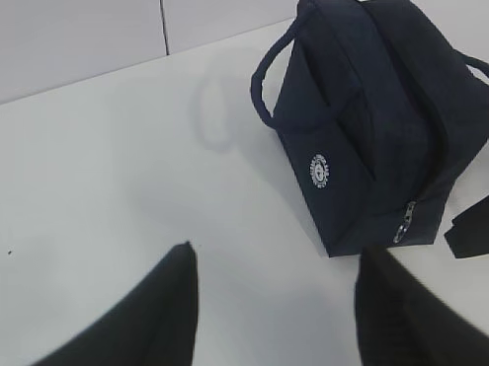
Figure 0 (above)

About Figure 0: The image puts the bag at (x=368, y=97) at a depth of 15 inches.
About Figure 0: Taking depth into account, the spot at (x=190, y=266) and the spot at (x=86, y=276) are 16 inches apart.
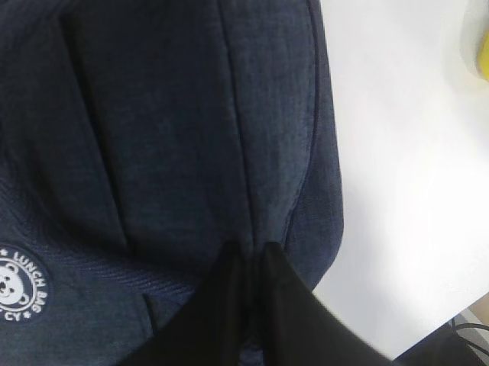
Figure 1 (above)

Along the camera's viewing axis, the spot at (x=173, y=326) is 3 inches out.
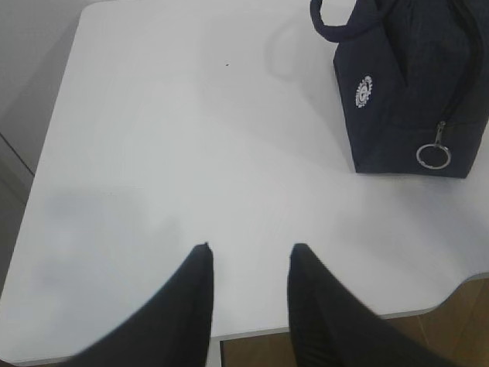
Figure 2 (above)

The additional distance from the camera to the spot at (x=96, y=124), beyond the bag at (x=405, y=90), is 6 inches.
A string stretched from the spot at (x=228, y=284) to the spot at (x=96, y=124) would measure 11 inches.
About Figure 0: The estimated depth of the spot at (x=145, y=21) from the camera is 25 inches.
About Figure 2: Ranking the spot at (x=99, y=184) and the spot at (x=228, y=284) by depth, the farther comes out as the spot at (x=99, y=184).
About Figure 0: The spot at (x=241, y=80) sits 26 inches from the camera.
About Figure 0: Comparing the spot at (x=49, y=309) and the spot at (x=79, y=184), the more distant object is the spot at (x=79, y=184).
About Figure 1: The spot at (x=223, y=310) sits 3 inches from the camera.
